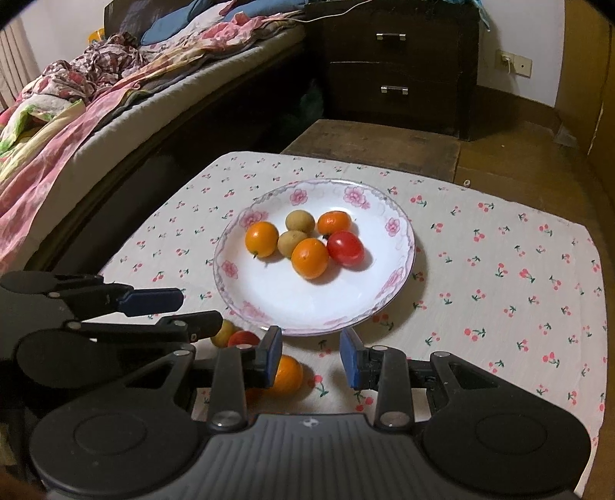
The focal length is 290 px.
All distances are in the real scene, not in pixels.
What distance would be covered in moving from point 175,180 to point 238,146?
8.59 inches

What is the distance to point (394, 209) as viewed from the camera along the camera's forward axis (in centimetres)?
26.9

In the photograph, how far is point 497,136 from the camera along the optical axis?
0.866 meters

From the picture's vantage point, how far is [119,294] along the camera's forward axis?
164mm

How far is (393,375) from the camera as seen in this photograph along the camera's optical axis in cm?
7.8

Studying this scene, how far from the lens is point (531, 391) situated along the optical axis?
6.51 inches

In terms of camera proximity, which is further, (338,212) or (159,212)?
(159,212)

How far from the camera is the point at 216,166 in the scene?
449 millimetres

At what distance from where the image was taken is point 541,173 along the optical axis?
2.339 ft

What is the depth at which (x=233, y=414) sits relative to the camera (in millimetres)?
59

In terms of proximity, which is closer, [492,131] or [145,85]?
[145,85]

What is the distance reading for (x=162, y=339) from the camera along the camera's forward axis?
0.135 meters

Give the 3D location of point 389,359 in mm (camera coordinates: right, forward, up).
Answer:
(26, 89, -30)

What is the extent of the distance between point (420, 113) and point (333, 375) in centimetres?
97.2

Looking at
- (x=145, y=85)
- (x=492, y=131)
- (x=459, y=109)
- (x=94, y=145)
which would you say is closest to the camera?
(x=94, y=145)

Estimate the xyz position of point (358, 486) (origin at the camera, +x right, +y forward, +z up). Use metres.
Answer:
(0.008, 0.038, -0.038)

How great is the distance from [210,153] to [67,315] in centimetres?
53.2

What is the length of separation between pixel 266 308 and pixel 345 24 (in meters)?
0.948

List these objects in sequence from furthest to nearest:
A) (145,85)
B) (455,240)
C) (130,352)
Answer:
(145,85)
(455,240)
(130,352)

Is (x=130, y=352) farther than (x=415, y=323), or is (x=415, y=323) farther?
(x=415, y=323)

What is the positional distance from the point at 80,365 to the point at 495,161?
42.63 inches

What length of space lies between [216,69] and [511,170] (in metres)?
0.916

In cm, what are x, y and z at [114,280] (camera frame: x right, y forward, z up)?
(-26.1, 31.8, -1.7)
